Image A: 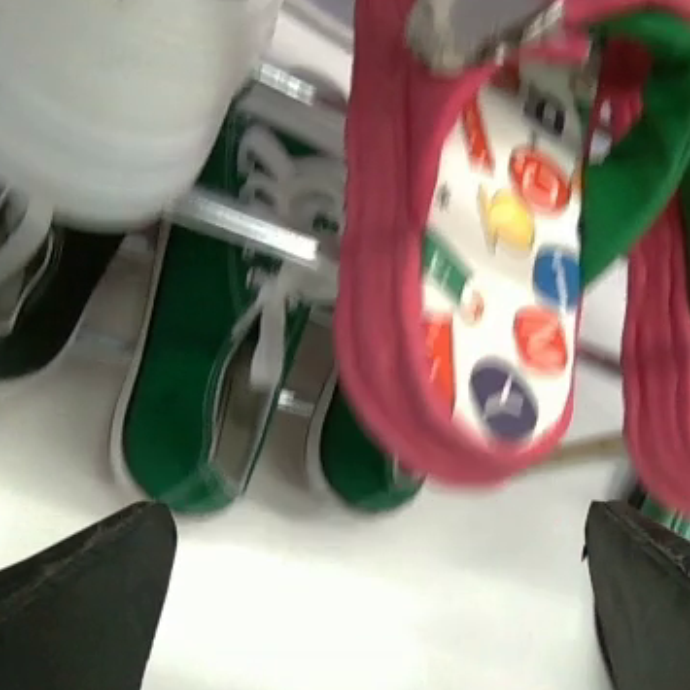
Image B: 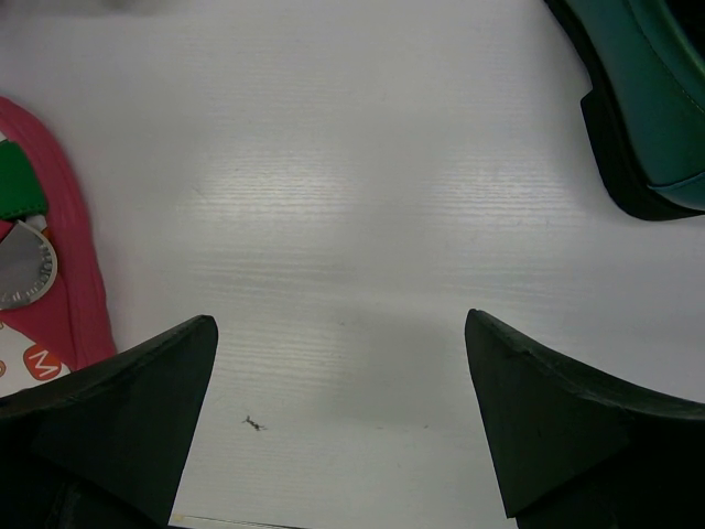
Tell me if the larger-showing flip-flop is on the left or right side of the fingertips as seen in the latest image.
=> left
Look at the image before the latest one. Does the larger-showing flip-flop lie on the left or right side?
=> right
